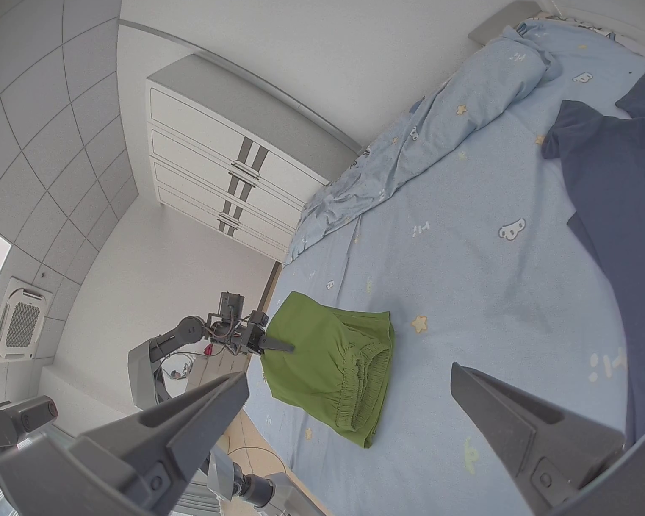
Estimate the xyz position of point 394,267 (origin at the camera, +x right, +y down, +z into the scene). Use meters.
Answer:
(0.177, 0.023, 0.525)

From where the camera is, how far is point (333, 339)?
1.279 feet

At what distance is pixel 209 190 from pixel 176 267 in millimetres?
2039

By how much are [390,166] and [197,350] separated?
364.8 centimetres

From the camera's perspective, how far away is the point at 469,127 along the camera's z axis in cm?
45.5

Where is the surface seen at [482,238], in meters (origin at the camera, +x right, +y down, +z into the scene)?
(0.287, -0.038, 0.337)

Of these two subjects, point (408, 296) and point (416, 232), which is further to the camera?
point (416, 232)

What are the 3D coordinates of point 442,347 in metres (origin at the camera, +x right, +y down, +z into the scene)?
(0.197, 0.148, 0.313)

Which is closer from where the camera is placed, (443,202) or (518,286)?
(518,286)

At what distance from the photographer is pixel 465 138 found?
487 millimetres

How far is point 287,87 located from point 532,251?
1836 millimetres

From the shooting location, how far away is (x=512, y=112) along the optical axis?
358mm

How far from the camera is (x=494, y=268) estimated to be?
292 mm

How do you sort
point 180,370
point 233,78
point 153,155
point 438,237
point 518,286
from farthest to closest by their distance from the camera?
1. point 180,370
2. point 153,155
3. point 233,78
4. point 438,237
5. point 518,286

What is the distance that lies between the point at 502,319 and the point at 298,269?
1075mm

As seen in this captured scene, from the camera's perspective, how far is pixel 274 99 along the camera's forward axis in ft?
4.862

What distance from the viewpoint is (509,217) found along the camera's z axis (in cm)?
29.8

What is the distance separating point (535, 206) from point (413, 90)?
1414 millimetres

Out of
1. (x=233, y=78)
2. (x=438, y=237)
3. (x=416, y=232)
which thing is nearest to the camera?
(x=438, y=237)

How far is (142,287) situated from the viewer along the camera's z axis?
294.6 cm

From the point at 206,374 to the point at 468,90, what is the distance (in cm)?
384.6

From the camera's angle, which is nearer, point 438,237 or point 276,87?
point 438,237

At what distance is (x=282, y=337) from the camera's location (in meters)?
0.442
